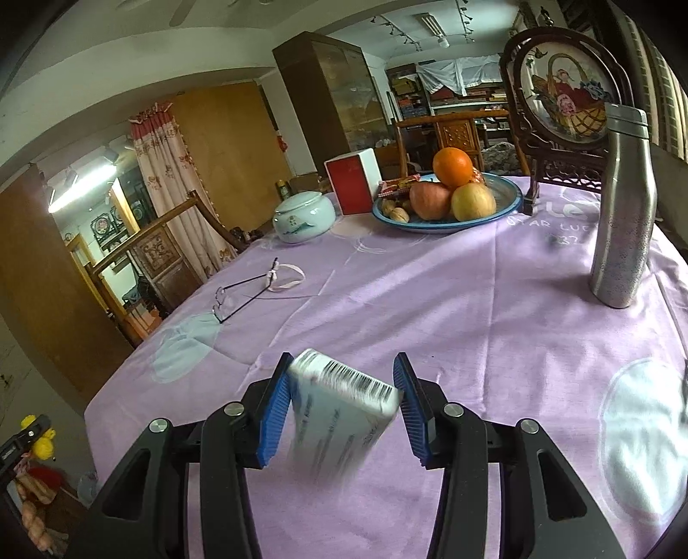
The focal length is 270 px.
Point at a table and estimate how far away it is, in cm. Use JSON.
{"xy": [452, 301], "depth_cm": 27.6}
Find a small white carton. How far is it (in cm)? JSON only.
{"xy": [344, 413], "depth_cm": 10.1}
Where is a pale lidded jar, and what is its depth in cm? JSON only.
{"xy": [303, 217], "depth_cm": 51.5}
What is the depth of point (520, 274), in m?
0.273
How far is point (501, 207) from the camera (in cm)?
40.8
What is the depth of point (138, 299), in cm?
319.2
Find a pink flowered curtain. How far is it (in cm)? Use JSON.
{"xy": [171, 172], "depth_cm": 143.2}
